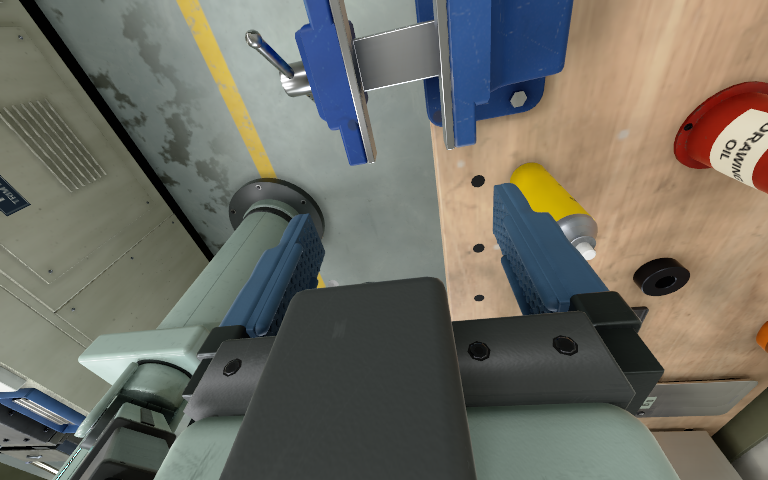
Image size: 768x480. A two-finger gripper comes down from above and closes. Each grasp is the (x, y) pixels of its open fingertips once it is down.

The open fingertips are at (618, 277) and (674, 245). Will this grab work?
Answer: No

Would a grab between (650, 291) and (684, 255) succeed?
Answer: Yes

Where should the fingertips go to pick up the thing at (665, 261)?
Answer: [[629, 288], [686, 258]]

